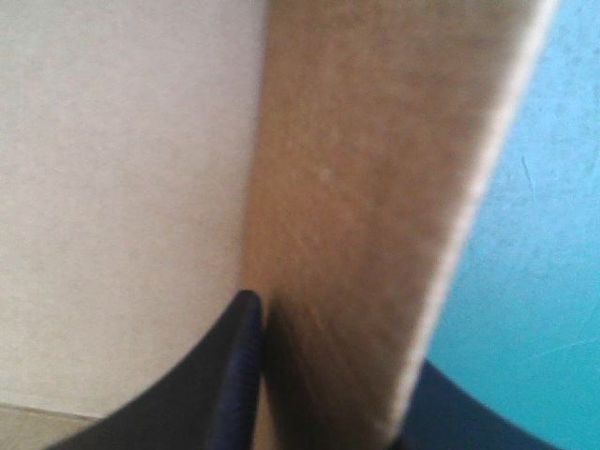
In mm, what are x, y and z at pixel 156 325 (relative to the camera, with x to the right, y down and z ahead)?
(-54, 47, 177)

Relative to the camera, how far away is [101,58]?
152 mm

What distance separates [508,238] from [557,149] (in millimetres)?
34

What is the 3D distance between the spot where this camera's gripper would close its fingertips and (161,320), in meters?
0.08

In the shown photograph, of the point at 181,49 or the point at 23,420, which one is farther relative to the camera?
the point at 23,420

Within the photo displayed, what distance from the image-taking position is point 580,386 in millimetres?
180

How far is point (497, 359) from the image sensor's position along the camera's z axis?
0.18 metres

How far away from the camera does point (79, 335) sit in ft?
0.58

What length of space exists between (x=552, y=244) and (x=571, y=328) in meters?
0.04

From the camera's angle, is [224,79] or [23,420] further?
[23,420]

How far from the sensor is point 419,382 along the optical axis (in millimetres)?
78

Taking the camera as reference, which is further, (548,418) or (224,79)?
(548,418)

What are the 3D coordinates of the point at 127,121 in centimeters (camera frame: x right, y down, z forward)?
(-5.8, -2.8, 15.7)

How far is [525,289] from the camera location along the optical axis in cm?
17.0

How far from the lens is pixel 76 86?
155 millimetres

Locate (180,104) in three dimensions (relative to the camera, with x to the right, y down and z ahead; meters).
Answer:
(-0.040, -0.033, 0.155)

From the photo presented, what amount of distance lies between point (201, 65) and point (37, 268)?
0.10 metres

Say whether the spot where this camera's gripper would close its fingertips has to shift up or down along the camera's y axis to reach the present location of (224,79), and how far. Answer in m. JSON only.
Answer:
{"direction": "up", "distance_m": 0.073}

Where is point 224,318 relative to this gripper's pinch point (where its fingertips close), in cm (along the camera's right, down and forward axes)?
(-1.8, -0.7, -2.1)

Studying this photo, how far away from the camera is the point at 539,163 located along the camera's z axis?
15.8 centimetres

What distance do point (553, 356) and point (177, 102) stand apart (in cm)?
16.6

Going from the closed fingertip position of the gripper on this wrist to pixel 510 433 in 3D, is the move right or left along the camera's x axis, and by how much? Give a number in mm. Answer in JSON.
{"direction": "right", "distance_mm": 28}

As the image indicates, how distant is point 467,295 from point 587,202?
52mm

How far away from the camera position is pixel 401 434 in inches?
2.53
